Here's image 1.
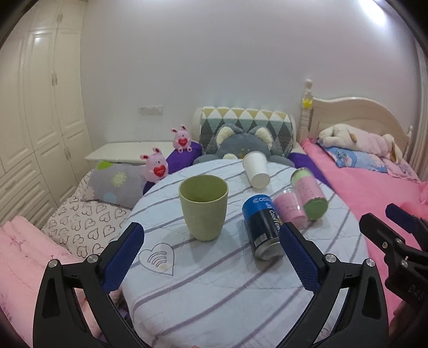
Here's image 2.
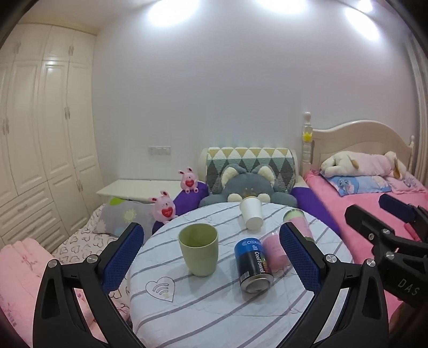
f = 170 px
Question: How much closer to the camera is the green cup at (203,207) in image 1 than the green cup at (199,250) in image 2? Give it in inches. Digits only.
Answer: 1.6

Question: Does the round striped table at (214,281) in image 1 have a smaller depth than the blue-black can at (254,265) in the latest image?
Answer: Yes.

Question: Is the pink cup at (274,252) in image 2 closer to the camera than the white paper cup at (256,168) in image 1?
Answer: Yes.

